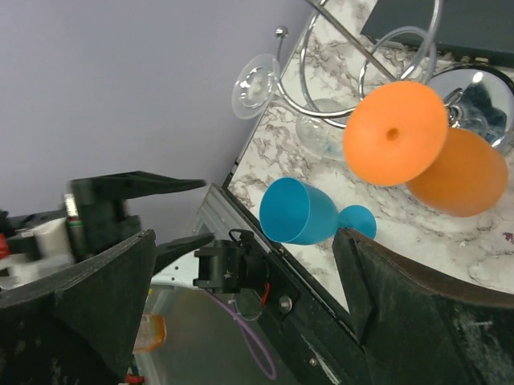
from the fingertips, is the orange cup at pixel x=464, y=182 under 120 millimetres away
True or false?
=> false
